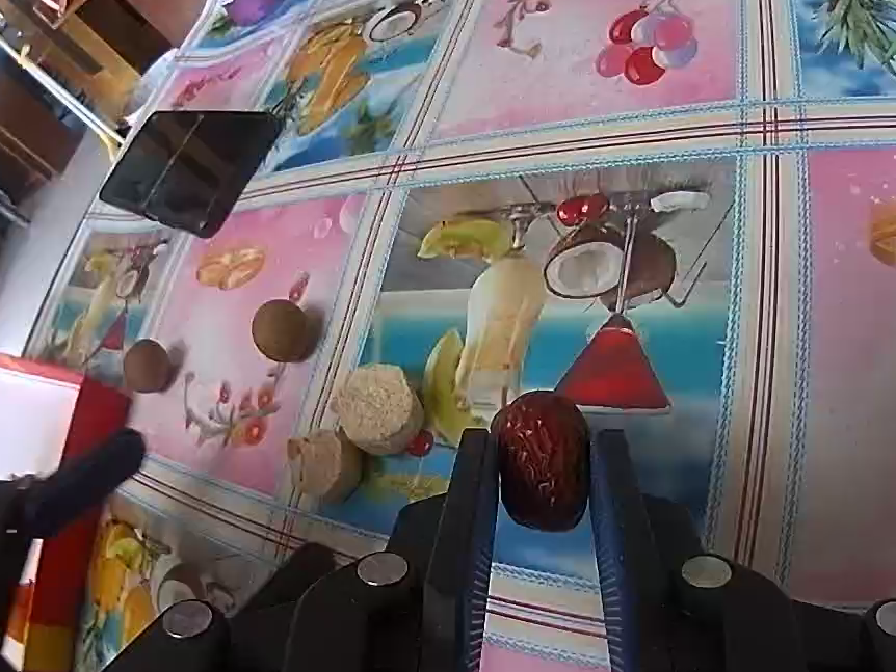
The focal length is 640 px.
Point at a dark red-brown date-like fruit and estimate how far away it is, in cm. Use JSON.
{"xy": [537, 431], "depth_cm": 12.2}
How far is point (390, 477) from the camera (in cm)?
18.9
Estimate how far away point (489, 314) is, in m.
0.202
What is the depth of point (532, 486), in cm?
11.9
